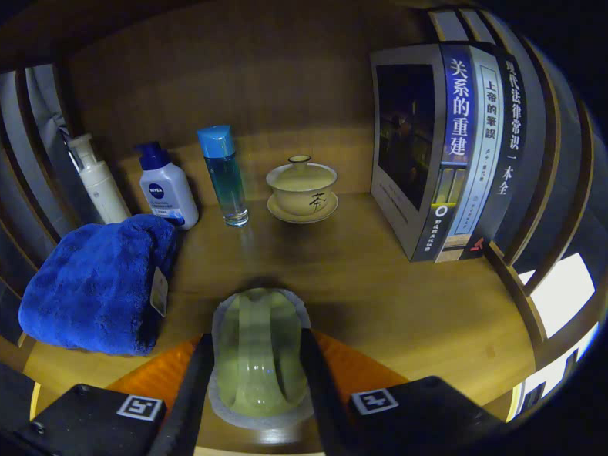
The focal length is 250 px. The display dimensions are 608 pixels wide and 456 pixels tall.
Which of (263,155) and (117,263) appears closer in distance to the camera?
(117,263)

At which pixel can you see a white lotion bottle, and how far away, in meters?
(166,191), 0.292 meters

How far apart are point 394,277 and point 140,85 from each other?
1.439 feet

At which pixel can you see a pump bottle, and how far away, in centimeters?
[97,182], 27.0 centimeters

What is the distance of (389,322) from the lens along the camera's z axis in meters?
0.208

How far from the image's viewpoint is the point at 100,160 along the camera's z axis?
27.3 centimetres

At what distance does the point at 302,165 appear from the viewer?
308mm

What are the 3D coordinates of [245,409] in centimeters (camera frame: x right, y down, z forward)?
(-2.7, 12.1, 10.7)

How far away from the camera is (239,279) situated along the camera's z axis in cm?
25.9

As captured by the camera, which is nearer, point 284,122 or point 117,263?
point 117,263

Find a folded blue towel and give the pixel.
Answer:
(97, 286)

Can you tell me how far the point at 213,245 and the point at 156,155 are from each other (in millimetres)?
156

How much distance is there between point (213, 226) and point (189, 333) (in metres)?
0.190

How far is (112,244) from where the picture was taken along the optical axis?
20.1 cm

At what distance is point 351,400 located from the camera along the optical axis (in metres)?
0.068

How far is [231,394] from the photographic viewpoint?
11.3cm

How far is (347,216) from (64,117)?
1.555ft

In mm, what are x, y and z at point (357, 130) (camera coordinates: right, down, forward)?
(84, -160, 336)

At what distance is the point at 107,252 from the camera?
0.651ft

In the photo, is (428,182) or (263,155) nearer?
(428,182)

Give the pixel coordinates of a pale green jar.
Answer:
(259, 343)

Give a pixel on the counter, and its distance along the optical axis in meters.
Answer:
(371, 296), 0.234 meters

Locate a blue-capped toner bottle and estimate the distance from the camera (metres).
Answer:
(224,174), 0.291 metres
